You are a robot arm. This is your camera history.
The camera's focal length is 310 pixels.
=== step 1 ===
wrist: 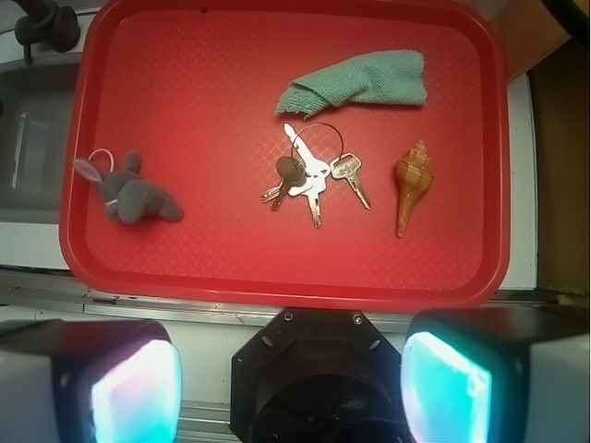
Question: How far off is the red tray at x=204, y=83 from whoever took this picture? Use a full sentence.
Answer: The red tray at x=204, y=83 sits 289 millimeters from the camera.

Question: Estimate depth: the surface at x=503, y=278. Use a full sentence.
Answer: The range from the camera to the surface at x=503, y=278 is 259 millimeters.

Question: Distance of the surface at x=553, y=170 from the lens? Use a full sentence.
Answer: The z-distance from the camera to the surface at x=553, y=170 is 259 millimeters.

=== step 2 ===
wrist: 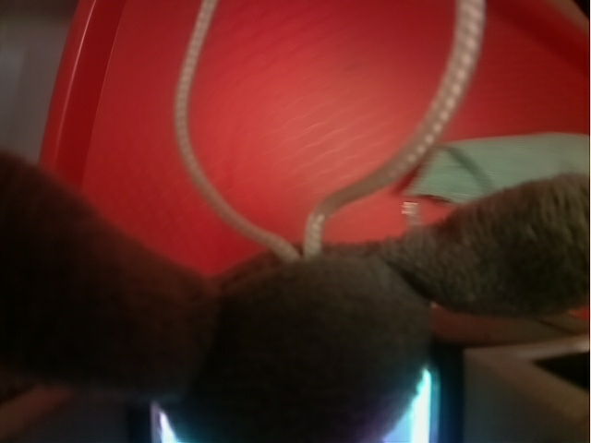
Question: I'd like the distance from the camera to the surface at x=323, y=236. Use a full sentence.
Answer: The range from the camera to the surface at x=323, y=236 is 183 millimeters.

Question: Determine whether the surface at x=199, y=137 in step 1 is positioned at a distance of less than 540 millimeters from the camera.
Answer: Yep

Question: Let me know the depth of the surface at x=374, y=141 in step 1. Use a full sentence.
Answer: From the lens, the surface at x=374, y=141 in step 1 is about 281 millimeters away.

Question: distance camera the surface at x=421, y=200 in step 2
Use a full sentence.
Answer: The estimated depth of the surface at x=421, y=200 in step 2 from the camera is 173 millimeters.

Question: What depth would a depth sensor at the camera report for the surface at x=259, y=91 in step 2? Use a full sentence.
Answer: The estimated depth of the surface at x=259, y=91 in step 2 from the camera is 166 millimeters.

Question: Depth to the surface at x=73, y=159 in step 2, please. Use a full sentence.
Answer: The surface at x=73, y=159 in step 2 has a depth from the camera of 164 millimeters.

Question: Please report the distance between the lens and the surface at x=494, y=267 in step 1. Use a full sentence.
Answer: In camera coordinates, the surface at x=494, y=267 in step 1 has a depth of 261 millimeters.

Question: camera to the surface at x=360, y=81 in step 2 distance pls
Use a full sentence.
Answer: The camera is separated from the surface at x=360, y=81 in step 2 by 167 millimeters.

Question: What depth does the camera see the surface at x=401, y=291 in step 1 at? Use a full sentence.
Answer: The camera depth at the surface at x=401, y=291 in step 1 is 271 millimeters.

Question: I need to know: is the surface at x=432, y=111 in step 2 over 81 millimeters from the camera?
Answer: Yep

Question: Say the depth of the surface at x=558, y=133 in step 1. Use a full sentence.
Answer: From the look of it, the surface at x=558, y=133 in step 1 is 253 millimeters from the camera.

